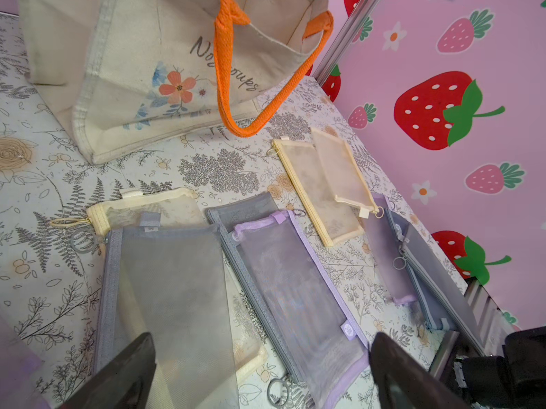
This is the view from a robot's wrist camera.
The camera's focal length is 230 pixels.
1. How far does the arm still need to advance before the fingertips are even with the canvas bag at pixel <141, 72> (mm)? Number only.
206
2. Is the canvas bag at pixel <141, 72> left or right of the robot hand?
left
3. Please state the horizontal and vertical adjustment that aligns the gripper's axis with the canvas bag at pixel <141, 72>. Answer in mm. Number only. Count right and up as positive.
-126, 98
